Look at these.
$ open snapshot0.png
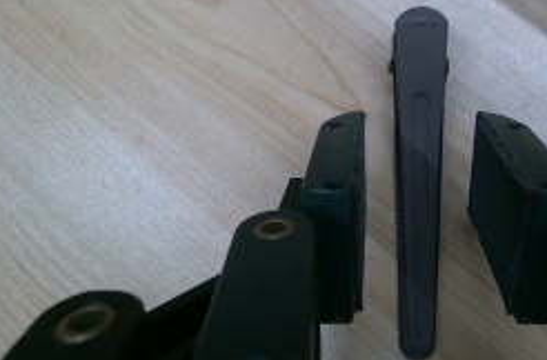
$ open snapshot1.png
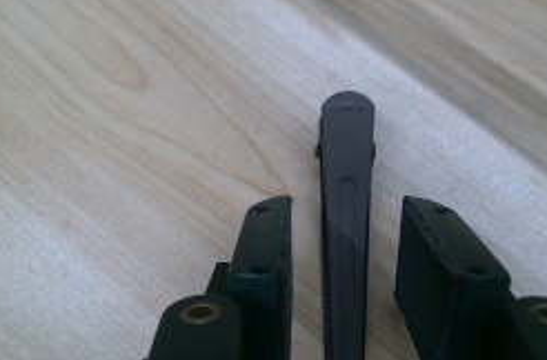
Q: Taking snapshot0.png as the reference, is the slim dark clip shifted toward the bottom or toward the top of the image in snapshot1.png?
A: Toward the bottom
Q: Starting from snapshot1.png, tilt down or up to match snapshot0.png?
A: Down
